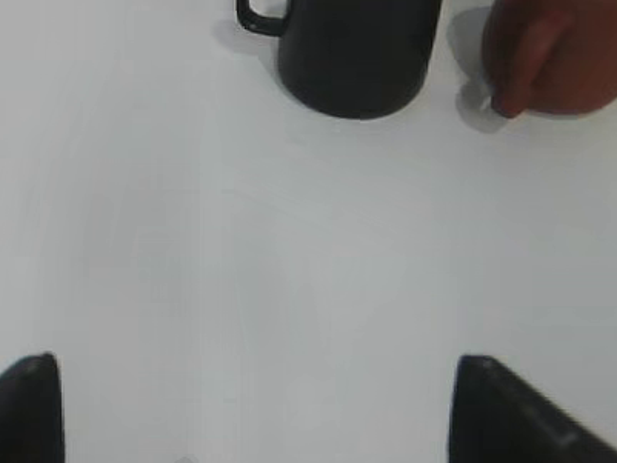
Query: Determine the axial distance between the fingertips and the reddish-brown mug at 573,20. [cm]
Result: 30.9 centimeters
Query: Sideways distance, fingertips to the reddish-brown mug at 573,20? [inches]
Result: 6.7 inches right
